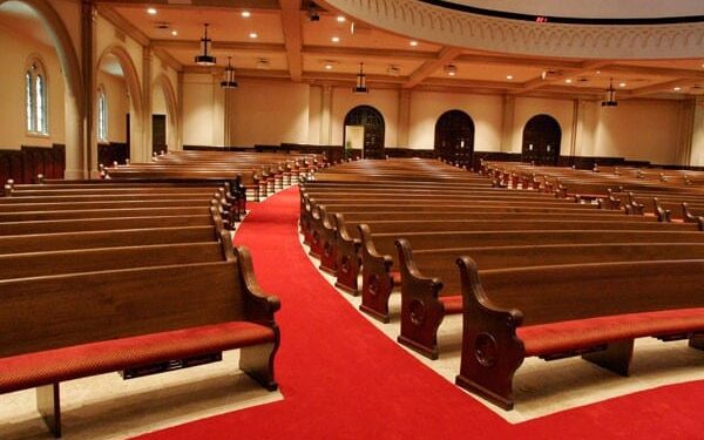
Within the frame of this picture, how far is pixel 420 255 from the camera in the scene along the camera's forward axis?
369 cm

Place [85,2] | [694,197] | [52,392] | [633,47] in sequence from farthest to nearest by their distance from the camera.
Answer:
[633,47] → [85,2] → [694,197] → [52,392]

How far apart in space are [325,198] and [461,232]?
229 cm

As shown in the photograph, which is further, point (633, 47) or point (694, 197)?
point (633, 47)

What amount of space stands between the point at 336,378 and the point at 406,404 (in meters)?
0.44

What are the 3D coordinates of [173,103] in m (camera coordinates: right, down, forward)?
(-6.65, -4.31, 20.59)

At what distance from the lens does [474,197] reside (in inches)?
276

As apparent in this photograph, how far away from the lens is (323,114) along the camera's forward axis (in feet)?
74.4

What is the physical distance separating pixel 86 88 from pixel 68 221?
8.30m

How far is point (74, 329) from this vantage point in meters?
2.53

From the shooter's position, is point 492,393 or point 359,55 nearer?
point 492,393

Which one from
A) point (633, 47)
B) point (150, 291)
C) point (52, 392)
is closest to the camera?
point (52, 392)

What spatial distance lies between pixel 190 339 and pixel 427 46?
14.0 m

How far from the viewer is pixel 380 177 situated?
10.4 m

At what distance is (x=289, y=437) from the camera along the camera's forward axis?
7.69 feet

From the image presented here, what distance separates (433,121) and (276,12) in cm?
1237

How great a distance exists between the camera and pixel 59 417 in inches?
90.3

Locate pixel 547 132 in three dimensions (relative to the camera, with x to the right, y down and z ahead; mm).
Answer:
(8488, -3823, 24094)

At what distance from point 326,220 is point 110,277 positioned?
2.84m

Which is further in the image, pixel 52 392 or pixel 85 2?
pixel 85 2

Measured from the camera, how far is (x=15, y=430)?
7.75 feet

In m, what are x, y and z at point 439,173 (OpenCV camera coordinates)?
(1.88, -1.01, 11.92)

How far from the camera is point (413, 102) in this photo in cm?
2316
